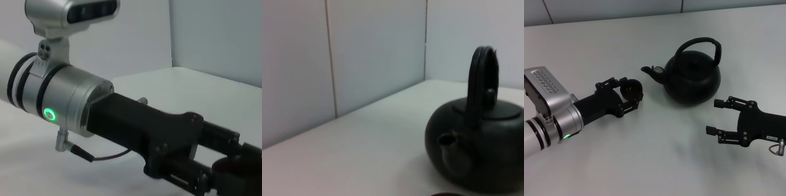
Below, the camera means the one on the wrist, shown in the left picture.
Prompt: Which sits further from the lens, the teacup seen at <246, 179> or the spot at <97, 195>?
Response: the spot at <97, 195>

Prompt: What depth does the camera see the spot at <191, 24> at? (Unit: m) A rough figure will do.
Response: 0.92 metres

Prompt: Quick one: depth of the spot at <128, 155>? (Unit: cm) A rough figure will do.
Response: 54 centimetres

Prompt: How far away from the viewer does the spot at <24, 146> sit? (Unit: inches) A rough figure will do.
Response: 24 inches

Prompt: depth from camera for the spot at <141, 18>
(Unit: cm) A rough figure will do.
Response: 94 centimetres

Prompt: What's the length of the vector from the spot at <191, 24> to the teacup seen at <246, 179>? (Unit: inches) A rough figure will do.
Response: 24 inches

